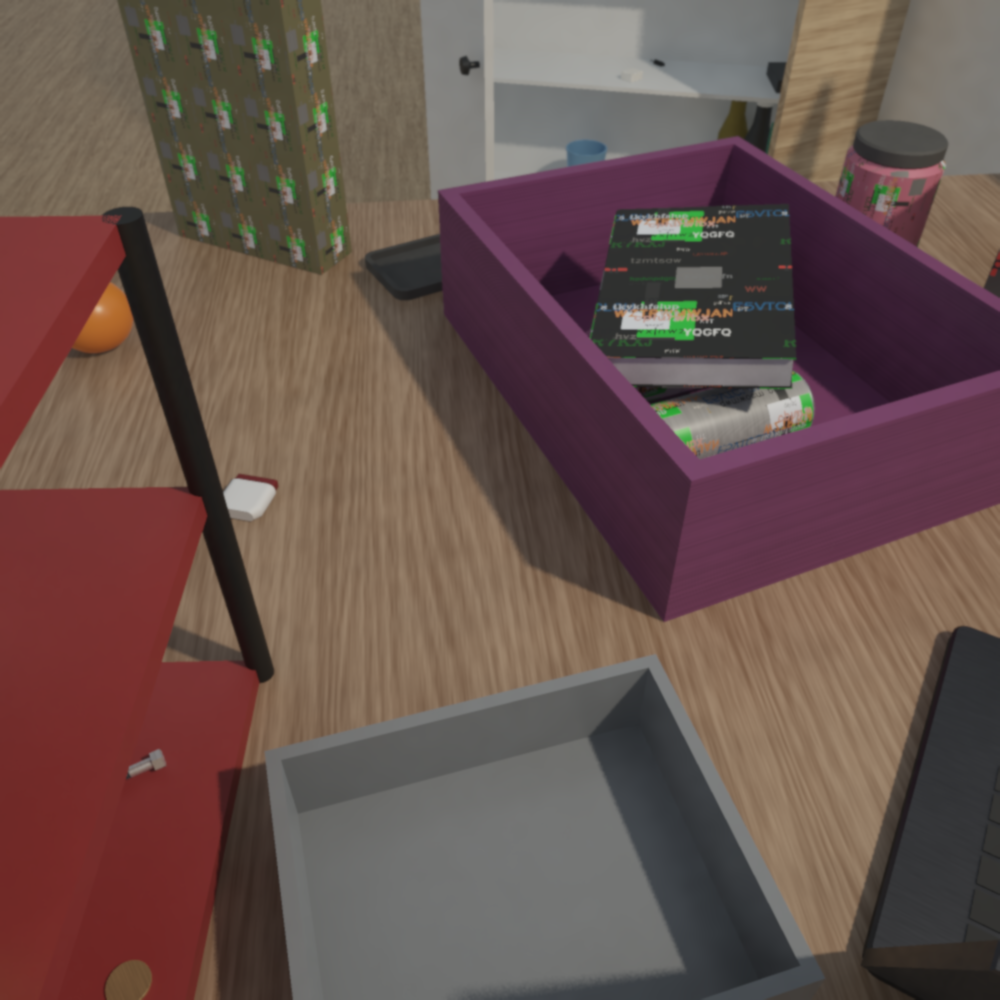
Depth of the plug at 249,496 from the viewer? 0.633 m
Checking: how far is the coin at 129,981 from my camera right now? 0.397 m
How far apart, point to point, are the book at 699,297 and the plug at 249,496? 0.356 m
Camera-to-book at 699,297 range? 0.653 m
